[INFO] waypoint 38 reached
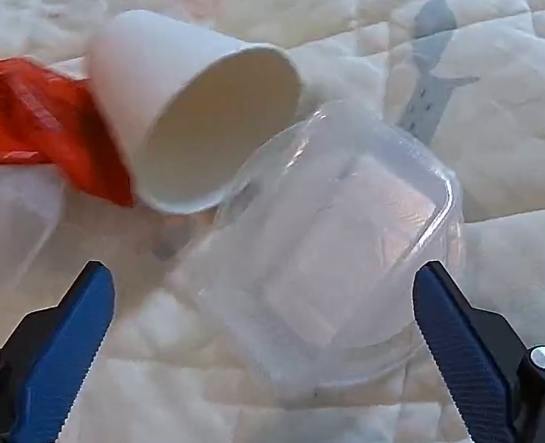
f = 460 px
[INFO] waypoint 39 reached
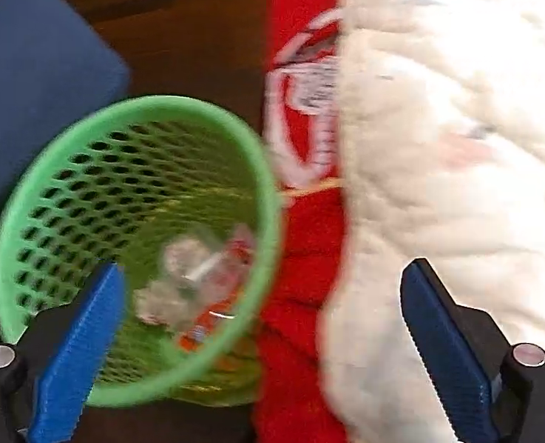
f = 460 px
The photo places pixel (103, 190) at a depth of 455 mm.
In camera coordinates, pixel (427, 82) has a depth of 235 mm.
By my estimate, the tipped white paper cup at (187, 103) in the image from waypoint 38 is 148 mm from the camera.
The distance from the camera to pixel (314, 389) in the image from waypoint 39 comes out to 243 mm.
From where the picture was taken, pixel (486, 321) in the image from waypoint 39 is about 89 mm away.
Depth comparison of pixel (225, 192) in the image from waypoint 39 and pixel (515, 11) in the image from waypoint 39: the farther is pixel (225, 192) in the image from waypoint 39.
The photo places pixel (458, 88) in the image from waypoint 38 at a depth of 154 mm.
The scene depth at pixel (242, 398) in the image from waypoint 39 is 467 mm.
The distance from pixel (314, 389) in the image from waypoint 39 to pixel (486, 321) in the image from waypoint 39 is 171 mm.
